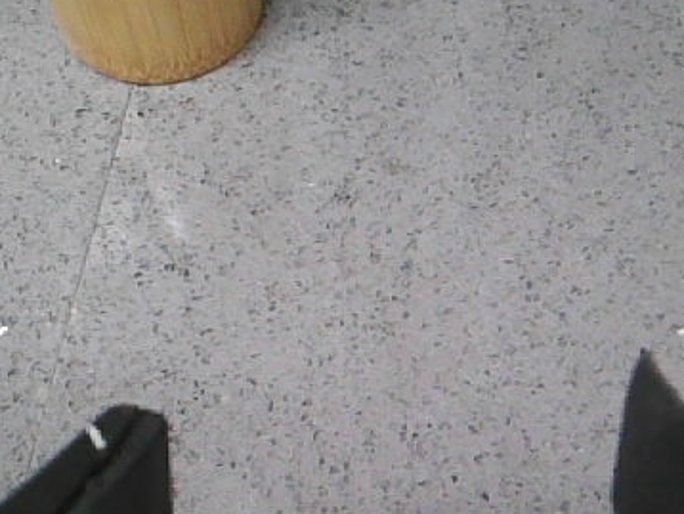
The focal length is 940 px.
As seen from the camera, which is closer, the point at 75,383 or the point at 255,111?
the point at 75,383

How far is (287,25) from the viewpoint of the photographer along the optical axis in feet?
1.213

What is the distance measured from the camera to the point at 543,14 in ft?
1.215

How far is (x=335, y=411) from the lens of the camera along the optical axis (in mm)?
296

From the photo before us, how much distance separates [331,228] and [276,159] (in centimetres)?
3.5

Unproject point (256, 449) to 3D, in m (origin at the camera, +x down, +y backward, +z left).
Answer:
(0.058, -0.291, 0.026)

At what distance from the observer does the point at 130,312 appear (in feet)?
1.028

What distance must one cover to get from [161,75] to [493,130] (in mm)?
125

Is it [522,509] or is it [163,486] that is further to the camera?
[522,509]

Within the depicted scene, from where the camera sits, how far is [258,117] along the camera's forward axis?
349mm

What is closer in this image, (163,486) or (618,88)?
(163,486)

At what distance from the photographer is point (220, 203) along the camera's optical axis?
332 mm

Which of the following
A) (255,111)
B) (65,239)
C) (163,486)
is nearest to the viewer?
(163,486)

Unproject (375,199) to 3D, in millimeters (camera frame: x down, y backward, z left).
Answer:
(-20, -331, -12)

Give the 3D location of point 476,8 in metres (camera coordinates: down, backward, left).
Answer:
(-0.100, -0.372, -0.054)

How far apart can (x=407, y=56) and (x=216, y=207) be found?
9.7cm

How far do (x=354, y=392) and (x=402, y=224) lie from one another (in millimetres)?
63

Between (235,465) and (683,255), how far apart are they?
0.164 m

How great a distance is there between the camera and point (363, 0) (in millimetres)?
375

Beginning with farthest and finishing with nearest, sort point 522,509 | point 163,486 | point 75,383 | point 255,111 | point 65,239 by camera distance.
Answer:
1. point 255,111
2. point 65,239
3. point 75,383
4. point 522,509
5. point 163,486

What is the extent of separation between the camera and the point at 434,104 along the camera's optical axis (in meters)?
0.350

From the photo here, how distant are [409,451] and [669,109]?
0.163m

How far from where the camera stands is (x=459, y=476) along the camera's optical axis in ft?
0.936
